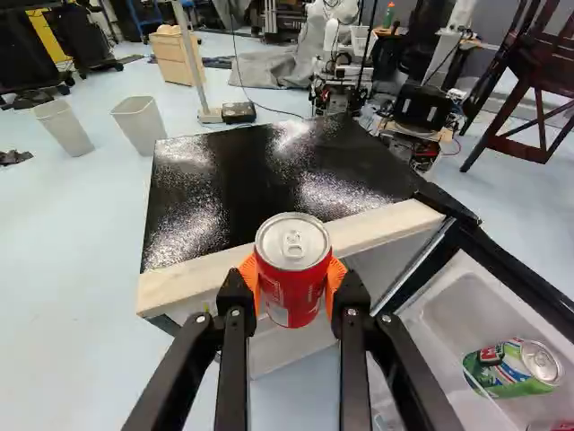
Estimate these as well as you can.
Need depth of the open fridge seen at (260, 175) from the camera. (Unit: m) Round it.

0.4m

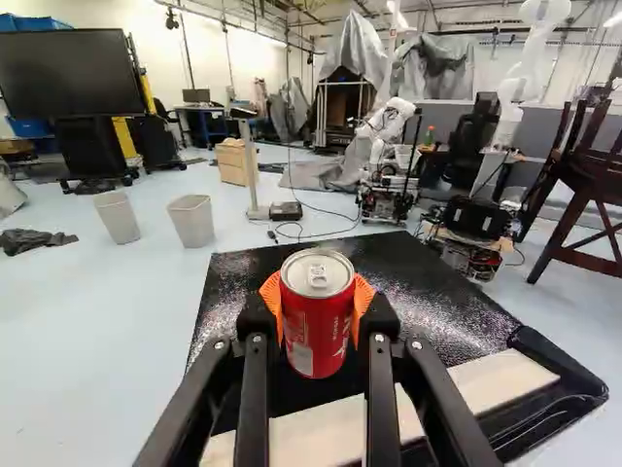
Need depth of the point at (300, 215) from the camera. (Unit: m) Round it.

2.5m

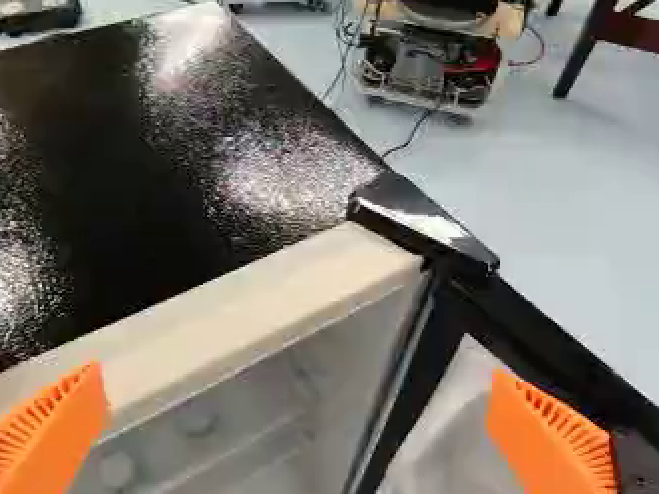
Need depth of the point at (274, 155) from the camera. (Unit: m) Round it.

0.4m

